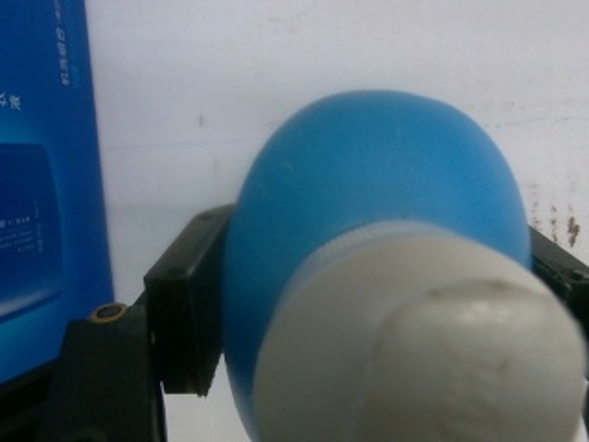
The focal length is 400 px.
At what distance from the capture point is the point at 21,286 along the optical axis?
162mm

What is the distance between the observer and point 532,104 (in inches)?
8.23

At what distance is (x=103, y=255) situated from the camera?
0.226 metres

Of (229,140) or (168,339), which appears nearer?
(168,339)

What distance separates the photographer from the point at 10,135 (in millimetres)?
159

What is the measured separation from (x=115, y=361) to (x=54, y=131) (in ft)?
0.529

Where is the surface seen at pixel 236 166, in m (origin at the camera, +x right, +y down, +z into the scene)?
(-0.032, -0.030, 0.223)

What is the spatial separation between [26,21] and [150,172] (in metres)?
0.085

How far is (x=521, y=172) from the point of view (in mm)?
214

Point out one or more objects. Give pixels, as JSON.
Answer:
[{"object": "bulb", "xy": [411, 330]}]

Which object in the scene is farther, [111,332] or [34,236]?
[34,236]

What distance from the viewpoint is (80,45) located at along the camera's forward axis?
209 mm

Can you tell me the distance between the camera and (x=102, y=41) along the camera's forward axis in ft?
0.711

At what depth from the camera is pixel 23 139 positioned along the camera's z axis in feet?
0.543

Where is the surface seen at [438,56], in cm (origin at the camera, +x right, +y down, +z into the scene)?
(7.7, -8.8, 20.8)

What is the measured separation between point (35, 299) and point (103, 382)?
0.139 meters

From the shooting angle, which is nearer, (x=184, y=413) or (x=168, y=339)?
(x=168, y=339)
